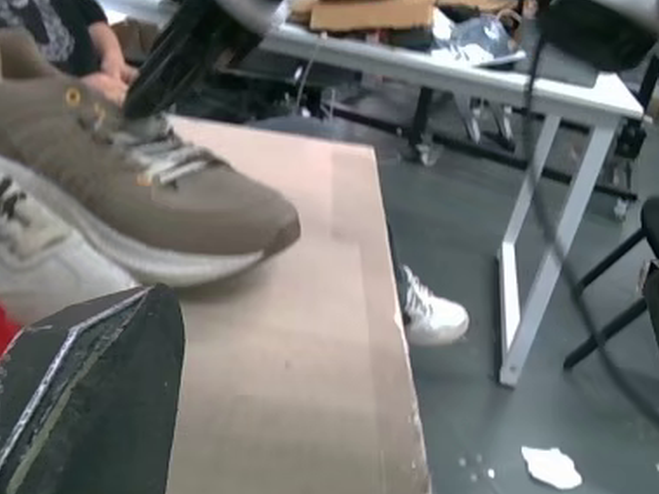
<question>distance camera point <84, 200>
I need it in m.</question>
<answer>~0.387 m</answer>
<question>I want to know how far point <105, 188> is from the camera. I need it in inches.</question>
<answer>~15.1 in</answer>
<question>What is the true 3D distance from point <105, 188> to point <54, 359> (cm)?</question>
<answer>~33.0 cm</answer>
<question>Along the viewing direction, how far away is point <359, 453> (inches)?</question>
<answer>~12.3 in</answer>
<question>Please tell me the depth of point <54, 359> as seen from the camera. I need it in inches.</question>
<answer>~2.8 in</answer>
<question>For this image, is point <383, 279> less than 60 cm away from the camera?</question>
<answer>Yes</answer>
